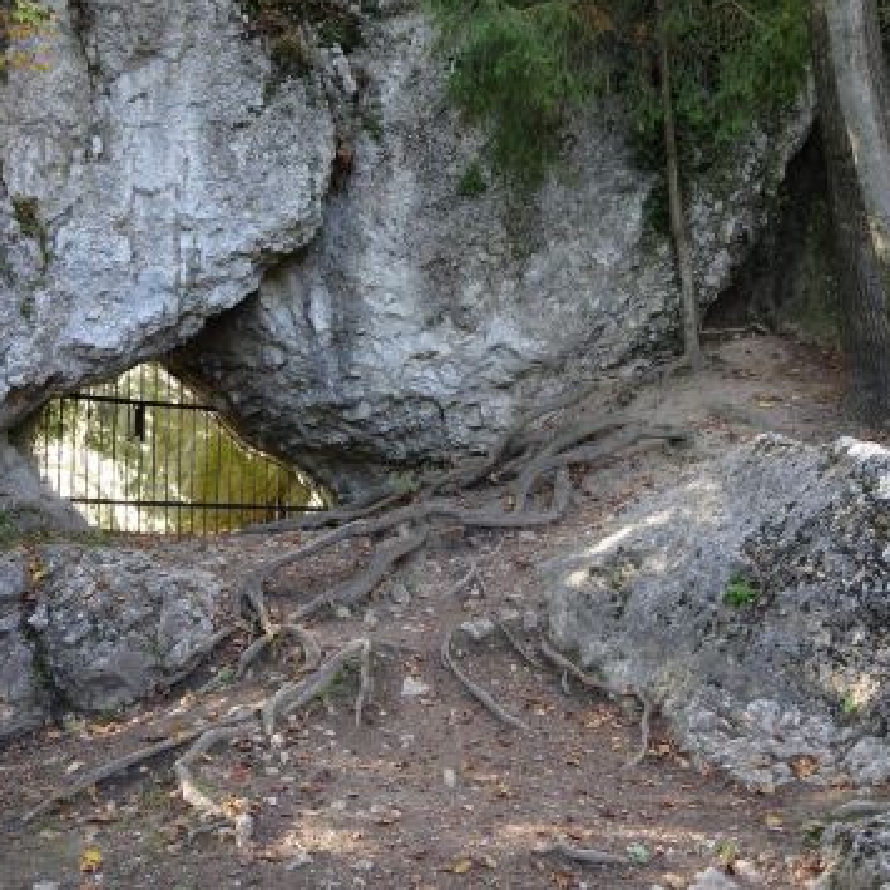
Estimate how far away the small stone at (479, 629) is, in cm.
695.3
